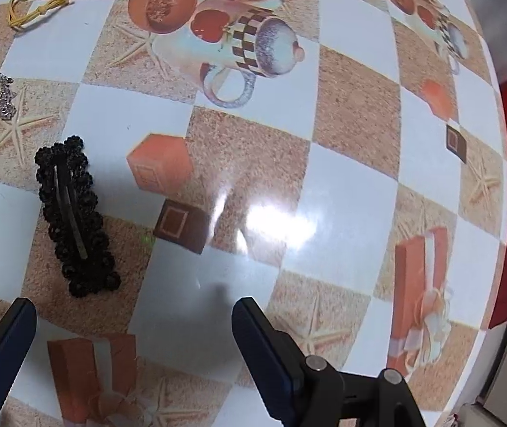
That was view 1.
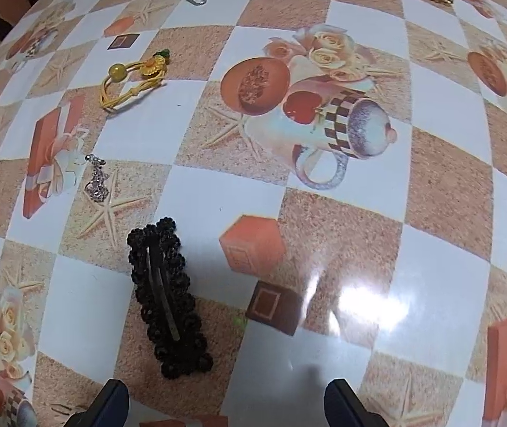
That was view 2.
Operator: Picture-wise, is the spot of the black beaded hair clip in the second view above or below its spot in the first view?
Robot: below
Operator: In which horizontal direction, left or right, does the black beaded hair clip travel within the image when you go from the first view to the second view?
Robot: right
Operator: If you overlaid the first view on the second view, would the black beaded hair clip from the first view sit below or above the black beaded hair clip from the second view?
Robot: above
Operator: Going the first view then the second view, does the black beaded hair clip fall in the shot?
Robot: yes
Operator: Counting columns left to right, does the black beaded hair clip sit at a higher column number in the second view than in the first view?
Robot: yes
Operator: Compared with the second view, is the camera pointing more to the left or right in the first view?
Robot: right
